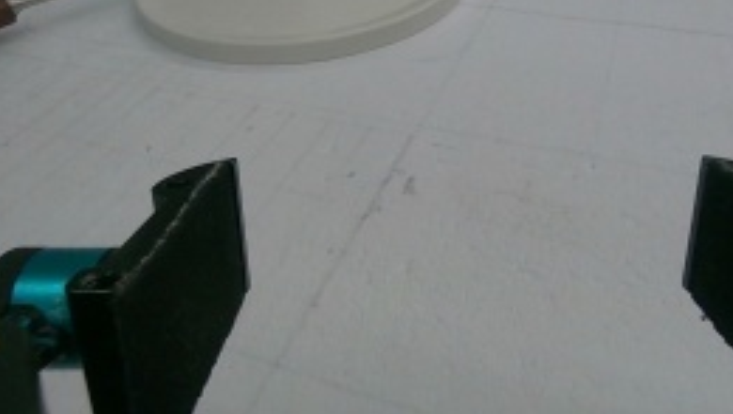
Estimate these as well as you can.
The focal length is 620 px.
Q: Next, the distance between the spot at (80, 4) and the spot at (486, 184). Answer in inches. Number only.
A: 12.1
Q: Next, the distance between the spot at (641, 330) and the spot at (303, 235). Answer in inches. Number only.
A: 4.6
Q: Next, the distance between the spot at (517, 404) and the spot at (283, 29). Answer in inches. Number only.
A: 9.0
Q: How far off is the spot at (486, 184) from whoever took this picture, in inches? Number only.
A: 9.4
